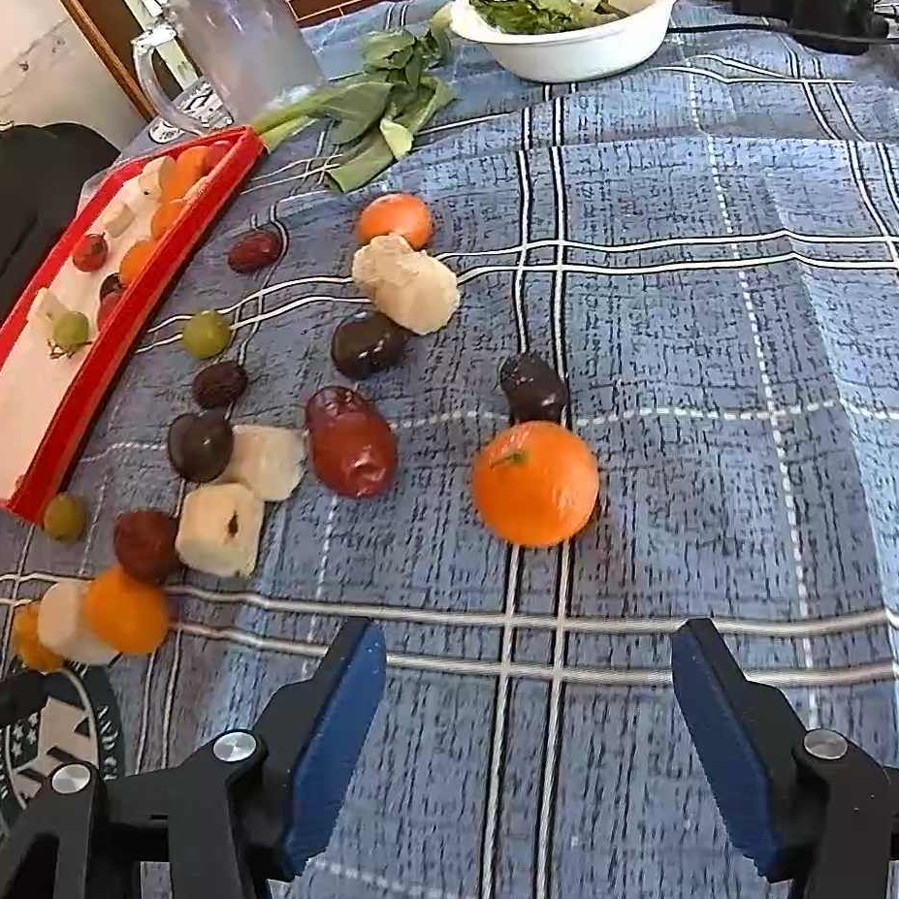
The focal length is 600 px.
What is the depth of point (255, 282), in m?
0.285
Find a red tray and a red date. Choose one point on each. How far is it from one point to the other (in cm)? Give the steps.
Red tray: pixel (71, 422), depth ≈ 25.4 cm
Red date: pixel (351, 434), depth ≈ 19.1 cm
Gap across the image ≈ 18.9 cm
Depth gap = 25.4 - 19.1 = 6.3 cm
Total distance = √(gap across the image² + depth gap²) = √(18.9² + 6.3²) = 19.9 cm
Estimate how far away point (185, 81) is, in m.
1.127
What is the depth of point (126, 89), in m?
1.018
